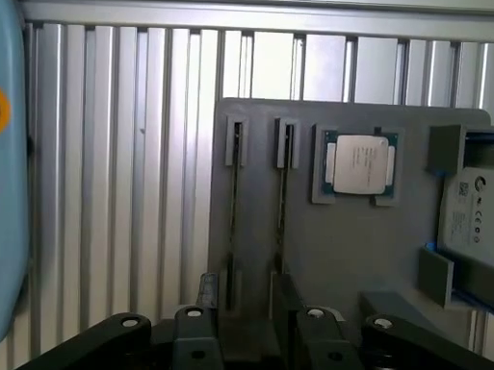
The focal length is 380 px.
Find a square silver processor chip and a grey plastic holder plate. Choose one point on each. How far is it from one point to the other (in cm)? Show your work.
Square silver processor chip: at (358, 168), depth ≈ 27.3 cm
Grey plastic holder plate: at (351, 245), depth ≈ 28.9 cm
Offset across the image ≈ 5.9 cm
Depth offset = 28.9 − 27.3 = 1.6 cm
Straight-line distance = √(offset across the image² + depth offset²) = √(5.9² + 1.6²) = 6.1 cm
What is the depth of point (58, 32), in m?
0.289
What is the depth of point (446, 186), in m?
0.276
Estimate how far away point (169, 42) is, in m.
0.291
